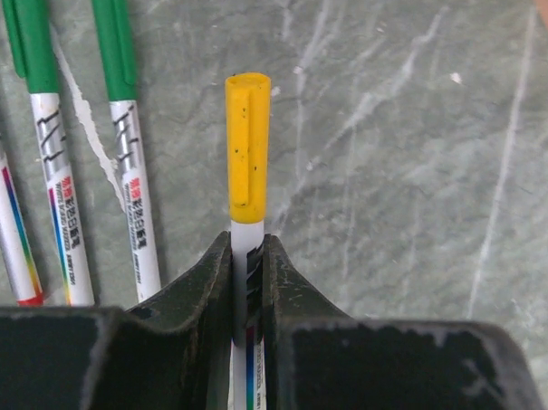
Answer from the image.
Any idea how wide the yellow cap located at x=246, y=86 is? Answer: about 1.1 cm
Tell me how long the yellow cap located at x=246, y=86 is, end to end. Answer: about 4.1 cm
